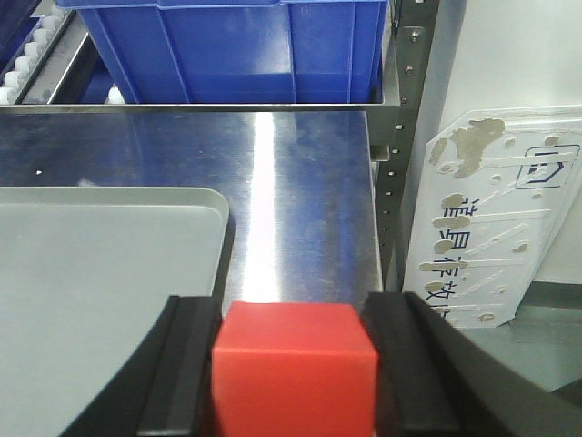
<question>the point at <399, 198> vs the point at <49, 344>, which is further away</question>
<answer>point at <399, 198></answer>
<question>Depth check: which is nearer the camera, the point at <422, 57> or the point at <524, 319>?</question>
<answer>point at <422, 57></answer>
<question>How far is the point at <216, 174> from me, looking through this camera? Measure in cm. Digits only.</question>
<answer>44.6</answer>
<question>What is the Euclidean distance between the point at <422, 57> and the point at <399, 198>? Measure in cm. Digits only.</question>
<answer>27.8</answer>
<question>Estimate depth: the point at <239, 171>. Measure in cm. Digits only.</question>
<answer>44.6</answer>
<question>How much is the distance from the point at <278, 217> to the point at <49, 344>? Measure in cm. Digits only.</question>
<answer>19.7</answer>
